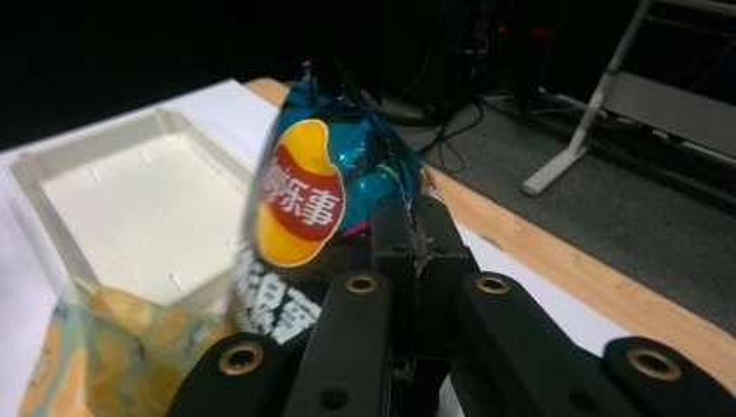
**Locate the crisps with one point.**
<328, 186>

